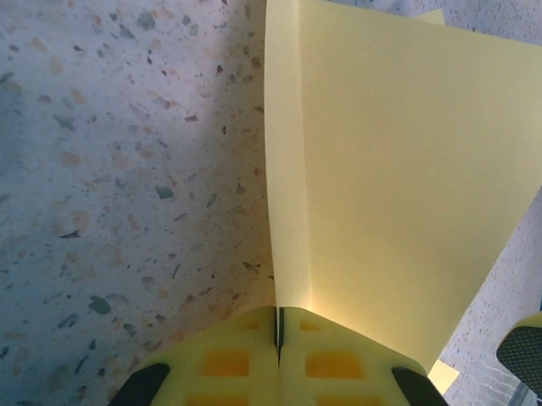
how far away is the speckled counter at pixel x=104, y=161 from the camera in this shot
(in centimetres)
About 6.9 cm.

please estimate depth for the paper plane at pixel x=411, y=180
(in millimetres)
Looks like 126 mm.

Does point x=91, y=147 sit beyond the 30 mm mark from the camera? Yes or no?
yes

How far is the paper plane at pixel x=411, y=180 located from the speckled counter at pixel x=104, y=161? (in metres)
I'd say 0.101 m.

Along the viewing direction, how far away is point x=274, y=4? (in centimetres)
About 9.1 cm from the camera.

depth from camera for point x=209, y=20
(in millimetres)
The depth is 79 mm.

